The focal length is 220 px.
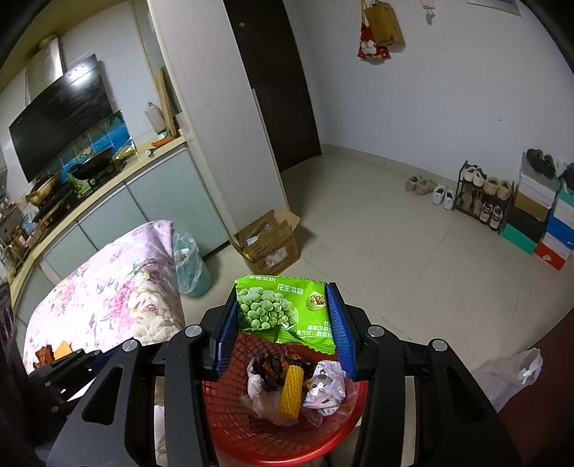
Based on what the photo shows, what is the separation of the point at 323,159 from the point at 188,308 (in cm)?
183.4

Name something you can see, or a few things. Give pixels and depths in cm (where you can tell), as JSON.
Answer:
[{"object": "green pea snack bag", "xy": [283, 308], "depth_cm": 10.4}, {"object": "shoe rack", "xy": [481, 195]}, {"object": "red basket", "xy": [244, 423], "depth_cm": 22.0}, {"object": "corn cob", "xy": [291, 391], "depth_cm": 24.0}, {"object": "lined bin", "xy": [188, 266], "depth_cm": 104.4}, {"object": "plastic bag", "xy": [506, 374]}]

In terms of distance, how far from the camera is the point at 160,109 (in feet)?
3.842

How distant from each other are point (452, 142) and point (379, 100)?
0.666 metres

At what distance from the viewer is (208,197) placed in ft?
3.996

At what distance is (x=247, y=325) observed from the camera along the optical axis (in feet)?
0.322

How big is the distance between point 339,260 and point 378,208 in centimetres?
51.1

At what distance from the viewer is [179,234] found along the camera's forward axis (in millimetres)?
1144

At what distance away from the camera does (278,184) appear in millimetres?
1127

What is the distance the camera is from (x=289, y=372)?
267 mm

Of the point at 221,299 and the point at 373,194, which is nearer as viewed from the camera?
the point at 221,299

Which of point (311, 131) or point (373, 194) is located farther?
point (311, 131)

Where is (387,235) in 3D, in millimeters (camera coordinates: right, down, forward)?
(587, -2, 1177)

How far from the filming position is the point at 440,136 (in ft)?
3.818

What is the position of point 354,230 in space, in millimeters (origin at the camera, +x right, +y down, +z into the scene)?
(415, -37, 1283)

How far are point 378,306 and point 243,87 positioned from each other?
3.697ft

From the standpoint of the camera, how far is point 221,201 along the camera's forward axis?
3.420 ft

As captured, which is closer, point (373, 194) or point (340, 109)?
point (373, 194)
